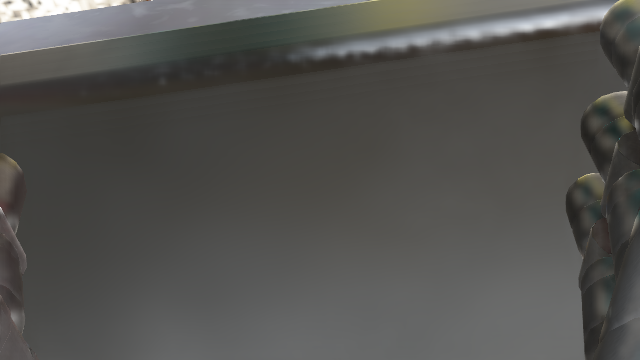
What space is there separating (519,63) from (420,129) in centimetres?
6.0

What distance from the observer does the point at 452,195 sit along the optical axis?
337mm

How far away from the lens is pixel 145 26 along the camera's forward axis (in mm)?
392

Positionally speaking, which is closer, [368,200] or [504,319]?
[368,200]

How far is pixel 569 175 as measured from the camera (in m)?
0.334

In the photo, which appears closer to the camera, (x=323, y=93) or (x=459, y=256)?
(x=323, y=93)

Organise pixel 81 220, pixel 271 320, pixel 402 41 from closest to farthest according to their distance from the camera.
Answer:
pixel 402 41 < pixel 81 220 < pixel 271 320

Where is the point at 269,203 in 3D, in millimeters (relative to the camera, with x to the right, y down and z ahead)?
(-29, 14, 332)

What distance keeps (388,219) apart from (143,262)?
154mm

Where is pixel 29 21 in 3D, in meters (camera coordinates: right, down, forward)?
(-0.221, -0.120, 0.432)

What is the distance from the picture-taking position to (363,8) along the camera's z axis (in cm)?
31.4

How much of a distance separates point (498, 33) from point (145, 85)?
17.8cm

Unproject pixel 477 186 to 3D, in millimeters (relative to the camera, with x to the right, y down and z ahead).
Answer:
(93, 4, 335)

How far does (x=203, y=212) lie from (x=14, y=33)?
215 mm

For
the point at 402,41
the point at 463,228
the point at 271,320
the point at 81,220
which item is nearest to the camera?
the point at 402,41

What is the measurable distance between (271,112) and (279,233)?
0.084 meters

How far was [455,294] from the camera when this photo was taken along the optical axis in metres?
0.390

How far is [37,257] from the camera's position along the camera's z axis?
0.345 metres

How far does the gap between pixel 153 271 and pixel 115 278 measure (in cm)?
2.5

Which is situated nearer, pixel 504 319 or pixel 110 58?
pixel 110 58

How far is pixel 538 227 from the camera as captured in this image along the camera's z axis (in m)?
0.357

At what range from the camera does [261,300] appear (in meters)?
0.380

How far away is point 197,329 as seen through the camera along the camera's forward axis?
0.394 m
